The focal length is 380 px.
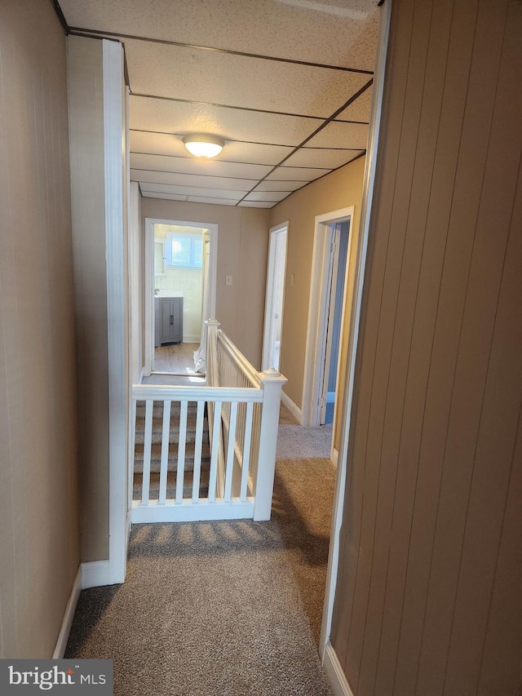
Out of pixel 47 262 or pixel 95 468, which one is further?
pixel 95 468

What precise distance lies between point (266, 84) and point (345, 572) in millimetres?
2016

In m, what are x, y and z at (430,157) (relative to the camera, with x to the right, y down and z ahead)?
(0.42, -0.48, 0.96)

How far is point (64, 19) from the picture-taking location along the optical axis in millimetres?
1324

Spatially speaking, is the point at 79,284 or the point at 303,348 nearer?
the point at 79,284

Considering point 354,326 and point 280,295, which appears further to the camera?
point 280,295

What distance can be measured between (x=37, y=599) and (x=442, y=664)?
1.10 metres

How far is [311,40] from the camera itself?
1.38 metres

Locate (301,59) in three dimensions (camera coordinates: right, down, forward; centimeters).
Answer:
(16, -113, 151)

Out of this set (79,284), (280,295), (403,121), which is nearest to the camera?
(403,121)

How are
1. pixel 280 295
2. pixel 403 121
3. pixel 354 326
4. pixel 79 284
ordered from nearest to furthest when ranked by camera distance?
pixel 403 121 → pixel 354 326 → pixel 79 284 → pixel 280 295

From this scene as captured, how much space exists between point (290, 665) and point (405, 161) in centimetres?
177

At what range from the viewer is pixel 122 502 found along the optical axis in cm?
173

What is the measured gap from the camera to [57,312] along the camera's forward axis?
50.9 inches

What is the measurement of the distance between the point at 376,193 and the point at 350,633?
4.77ft

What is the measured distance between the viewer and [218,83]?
68.5 inches

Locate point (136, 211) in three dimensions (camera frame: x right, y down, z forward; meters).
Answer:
(-1.35, -1.47, 4.16)

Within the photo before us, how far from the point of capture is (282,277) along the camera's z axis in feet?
16.1

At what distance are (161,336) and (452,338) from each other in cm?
680

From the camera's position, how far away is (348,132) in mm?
2268

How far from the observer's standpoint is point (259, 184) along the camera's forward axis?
3818 millimetres

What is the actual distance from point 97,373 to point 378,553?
4.11ft

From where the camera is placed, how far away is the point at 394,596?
1045mm
